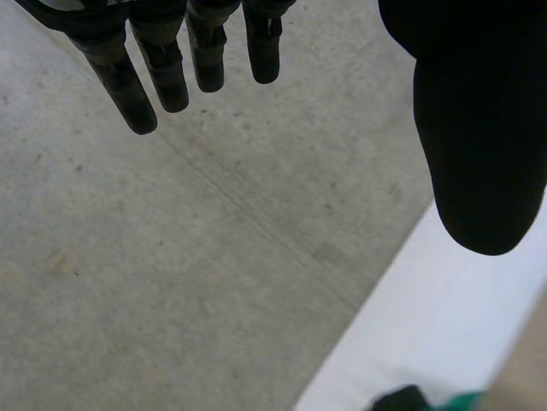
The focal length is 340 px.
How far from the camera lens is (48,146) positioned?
51.1cm

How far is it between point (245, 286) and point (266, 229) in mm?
99

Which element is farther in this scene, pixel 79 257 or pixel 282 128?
pixel 282 128

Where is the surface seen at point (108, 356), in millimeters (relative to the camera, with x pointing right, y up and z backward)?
(-233, -208, -468)

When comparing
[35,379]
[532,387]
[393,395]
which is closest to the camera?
[532,387]

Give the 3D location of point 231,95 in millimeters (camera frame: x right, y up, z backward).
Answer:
(-77, 203, -602)

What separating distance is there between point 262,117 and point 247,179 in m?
0.121

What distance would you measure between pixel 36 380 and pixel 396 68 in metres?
0.817

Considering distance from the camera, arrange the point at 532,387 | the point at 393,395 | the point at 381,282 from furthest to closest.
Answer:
the point at 381,282
the point at 393,395
the point at 532,387

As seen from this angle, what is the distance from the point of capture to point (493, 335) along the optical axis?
0.957ft

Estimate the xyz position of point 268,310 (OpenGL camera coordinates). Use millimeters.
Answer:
(-9, -162, -532)

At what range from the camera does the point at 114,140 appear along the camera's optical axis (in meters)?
0.537

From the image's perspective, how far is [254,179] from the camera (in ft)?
1.890

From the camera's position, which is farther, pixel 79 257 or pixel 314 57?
pixel 314 57

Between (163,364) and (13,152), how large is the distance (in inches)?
15.19

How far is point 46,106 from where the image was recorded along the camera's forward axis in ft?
1.720

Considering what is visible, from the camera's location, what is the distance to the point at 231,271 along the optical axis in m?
0.533

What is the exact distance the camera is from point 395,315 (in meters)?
0.455

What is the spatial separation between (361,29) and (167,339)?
0.698m

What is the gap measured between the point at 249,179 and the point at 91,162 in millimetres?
250

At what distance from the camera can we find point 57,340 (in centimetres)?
45.9

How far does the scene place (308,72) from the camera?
2.133 feet
